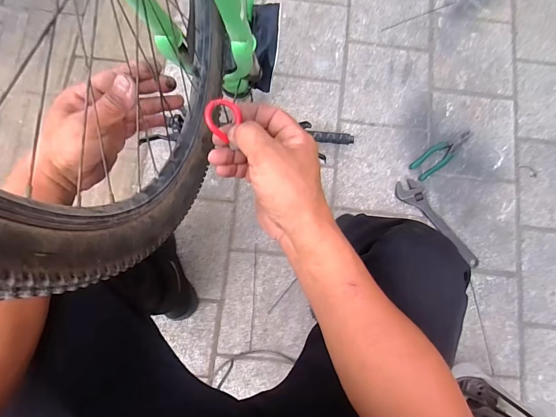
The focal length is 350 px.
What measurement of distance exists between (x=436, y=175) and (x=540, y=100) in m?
0.384

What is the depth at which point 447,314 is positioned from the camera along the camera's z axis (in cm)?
36.4

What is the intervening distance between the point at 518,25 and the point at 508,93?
0.216 m

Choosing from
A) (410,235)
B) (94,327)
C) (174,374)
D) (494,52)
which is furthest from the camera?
(494,52)

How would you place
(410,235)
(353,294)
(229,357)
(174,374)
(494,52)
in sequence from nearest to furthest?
(353,294) → (410,235) → (174,374) → (229,357) → (494,52)

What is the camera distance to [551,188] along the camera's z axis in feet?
2.855

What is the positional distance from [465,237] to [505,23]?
650mm

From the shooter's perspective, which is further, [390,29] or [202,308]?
[390,29]

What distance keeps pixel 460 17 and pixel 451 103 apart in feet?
0.886

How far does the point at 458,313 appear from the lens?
372 mm

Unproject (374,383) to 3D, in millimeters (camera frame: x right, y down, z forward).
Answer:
(86, 156, 302)

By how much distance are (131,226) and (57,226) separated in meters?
0.088

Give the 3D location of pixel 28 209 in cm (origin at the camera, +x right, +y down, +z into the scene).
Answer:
(-14.5, 0.1, 21.6)

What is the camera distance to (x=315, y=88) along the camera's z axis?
0.963 meters

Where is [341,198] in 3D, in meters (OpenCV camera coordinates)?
(0.172, -0.028, 0.913)

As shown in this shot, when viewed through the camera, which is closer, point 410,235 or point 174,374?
point 410,235

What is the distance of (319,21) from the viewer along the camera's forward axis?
3.252ft

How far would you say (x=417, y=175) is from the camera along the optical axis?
35.48 inches

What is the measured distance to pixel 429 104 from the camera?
3.077 ft

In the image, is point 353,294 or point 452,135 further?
point 452,135

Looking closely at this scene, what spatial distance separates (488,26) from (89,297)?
1.180m

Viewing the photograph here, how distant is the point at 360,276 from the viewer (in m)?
0.312

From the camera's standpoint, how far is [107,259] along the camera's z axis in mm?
279
